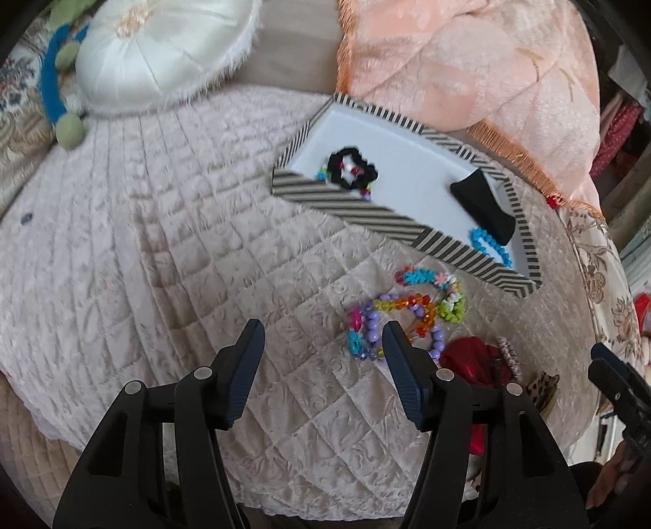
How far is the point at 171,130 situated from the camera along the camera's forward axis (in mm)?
268

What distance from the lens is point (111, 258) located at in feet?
0.546

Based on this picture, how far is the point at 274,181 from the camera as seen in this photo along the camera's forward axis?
0.728 ft

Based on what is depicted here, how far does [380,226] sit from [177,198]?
20.3 cm

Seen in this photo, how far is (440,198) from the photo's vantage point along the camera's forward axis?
29.3 cm

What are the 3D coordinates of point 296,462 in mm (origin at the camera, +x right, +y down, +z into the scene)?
(-18, 136, 134)

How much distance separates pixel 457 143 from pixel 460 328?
29.8cm

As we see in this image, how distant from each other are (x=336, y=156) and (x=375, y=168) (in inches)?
2.21

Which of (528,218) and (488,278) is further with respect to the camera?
(528,218)

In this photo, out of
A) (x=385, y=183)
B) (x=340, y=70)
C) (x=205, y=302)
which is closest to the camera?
(x=205, y=302)

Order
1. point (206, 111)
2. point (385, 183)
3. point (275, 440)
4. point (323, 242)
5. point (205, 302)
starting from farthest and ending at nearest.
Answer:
point (206, 111)
point (385, 183)
point (323, 242)
point (205, 302)
point (275, 440)

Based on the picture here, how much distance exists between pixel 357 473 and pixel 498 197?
445 mm

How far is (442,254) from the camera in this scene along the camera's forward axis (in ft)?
0.766

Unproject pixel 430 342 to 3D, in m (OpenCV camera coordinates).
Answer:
(0.091, 0.064, 0.191)

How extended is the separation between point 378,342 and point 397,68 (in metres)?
0.451

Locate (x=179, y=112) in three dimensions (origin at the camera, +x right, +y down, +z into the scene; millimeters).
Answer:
(-225, -242, 293)

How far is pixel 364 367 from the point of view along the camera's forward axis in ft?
0.561

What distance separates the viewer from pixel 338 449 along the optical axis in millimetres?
142

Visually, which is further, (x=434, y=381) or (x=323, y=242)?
(x=323, y=242)

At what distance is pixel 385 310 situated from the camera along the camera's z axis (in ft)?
0.624

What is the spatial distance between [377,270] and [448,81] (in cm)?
41.5

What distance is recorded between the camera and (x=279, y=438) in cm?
13.9

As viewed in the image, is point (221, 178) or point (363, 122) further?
point (363, 122)
